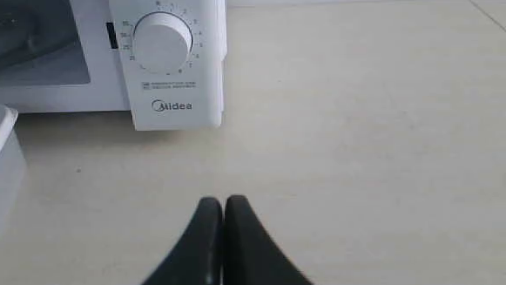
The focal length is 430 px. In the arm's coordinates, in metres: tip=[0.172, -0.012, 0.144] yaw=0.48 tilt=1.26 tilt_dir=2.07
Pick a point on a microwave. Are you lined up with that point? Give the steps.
Microwave: at (167, 26)
Where the gripper would land if it went straight down: below the picture
Offset right in the picture ~ -0.043 m
Offset up in the picture ~ 0.218 m
Picture right, in the arm's axes = (cos(yaw), sin(yaw)) = (cos(0.48), sin(0.48)) = (0.887, 0.462)
Picture up, in the arm's axes = (-sin(yaw), cos(yaw)) = (-0.462, 0.887)
Move = offset right * picture right + offset up * picture up = -0.043 * (0.887, 0.462) + 0.218 * (-0.462, 0.887) = (-0.139, 0.174) m
New position = tip + move = (0.172, -0.012) + (-0.139, 0.174) = (0.033, 0.162) m
Length of the move = sqrt((-0.139)**2 + 0.174**2) = 0.223 m
Lined up (within 0.02 m)? 0.223 >= 0.02, so no
